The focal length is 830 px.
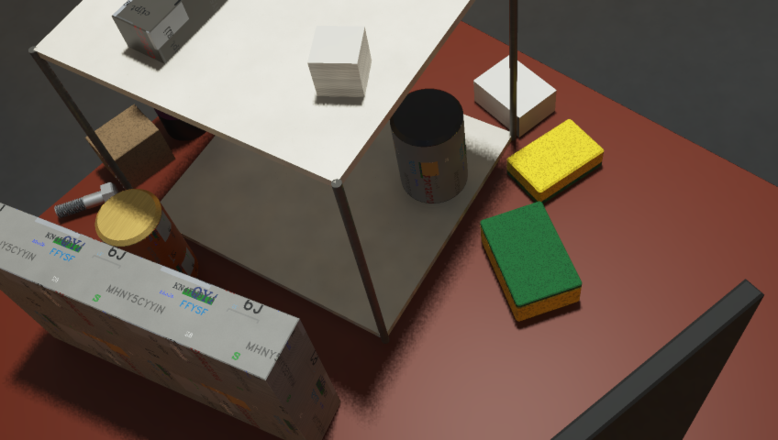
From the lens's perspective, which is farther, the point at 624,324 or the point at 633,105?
the point at 633,105

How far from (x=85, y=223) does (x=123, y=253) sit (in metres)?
0.29

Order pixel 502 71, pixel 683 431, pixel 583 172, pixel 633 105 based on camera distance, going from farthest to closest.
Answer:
pixel 633 105, pixel 502 71, pixel 583 172, pixel 683 431

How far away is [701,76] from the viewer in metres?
1.94

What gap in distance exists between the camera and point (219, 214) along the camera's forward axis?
0.92 metres

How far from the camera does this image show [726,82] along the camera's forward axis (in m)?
1.92

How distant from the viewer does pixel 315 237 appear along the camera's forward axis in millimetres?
892

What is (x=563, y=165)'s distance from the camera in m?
0.88

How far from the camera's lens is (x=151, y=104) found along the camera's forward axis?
665 mm

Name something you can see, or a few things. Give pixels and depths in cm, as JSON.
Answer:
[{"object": "block", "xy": [339, 60], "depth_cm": 60.6}]

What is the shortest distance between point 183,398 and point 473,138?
419 millimetres

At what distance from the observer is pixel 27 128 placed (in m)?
2.12

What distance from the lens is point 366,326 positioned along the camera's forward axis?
0.83 m

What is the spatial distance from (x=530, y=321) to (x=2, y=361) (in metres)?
0.55

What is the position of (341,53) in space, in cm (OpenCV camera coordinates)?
(-3.5, -12.3, 61.0)

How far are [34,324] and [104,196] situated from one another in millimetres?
158

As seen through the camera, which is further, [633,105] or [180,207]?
[633,105]

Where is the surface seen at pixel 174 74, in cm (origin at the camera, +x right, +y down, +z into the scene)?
(-17.4, -11.8, 67.2)
